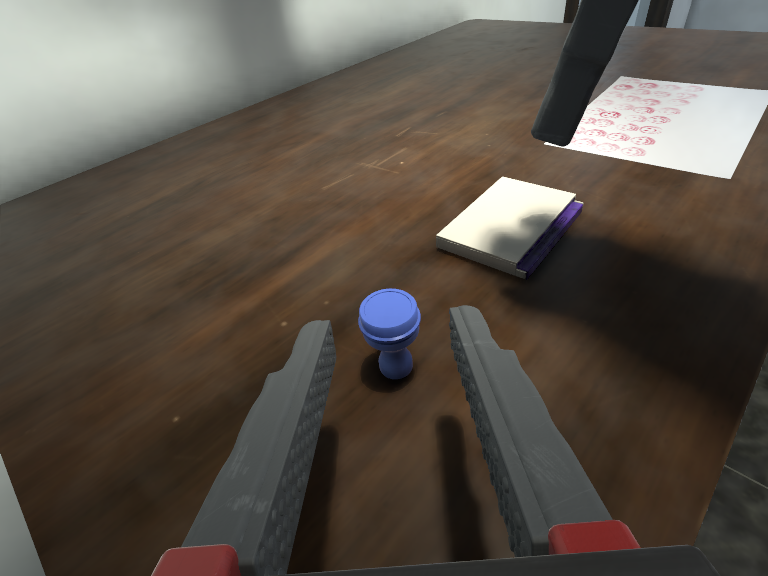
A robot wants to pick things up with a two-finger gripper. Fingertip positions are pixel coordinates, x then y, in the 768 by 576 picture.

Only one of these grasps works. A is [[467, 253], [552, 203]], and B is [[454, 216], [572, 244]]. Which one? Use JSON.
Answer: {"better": "B", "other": "too_narrow"}

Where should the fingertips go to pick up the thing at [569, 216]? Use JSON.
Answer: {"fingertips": [[458, 211], [574, 246]]}

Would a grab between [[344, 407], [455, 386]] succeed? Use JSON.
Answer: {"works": false, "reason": "slips"}

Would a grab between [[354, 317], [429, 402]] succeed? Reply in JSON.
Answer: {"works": true}

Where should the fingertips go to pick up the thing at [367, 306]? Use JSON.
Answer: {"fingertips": [[343, 359], [444, 344]]}

